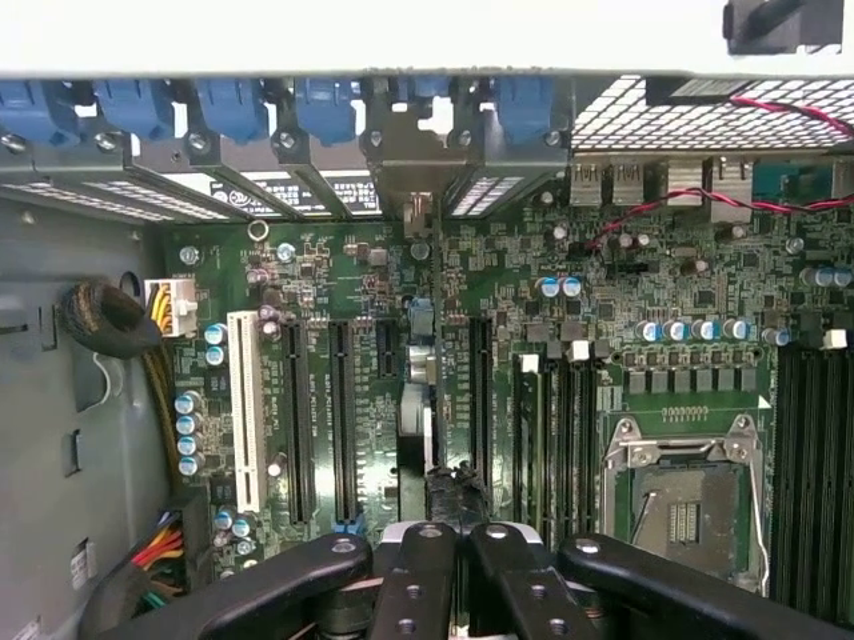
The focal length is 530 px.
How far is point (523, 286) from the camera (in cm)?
23.3
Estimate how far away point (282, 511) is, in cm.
23.6
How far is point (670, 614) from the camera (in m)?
0.086
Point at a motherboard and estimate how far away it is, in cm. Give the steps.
Location: (591, 372)
Opposite edges: (176, 371), (790, 393)
Apparent size = √((790 - 176)² + (393 - 371)²) = 614 px
Real size ≈ 27.7 cm
Distance from the camera = focal length × real size / apparent size = 530 × 27.7 / 614 = 23.9 cm
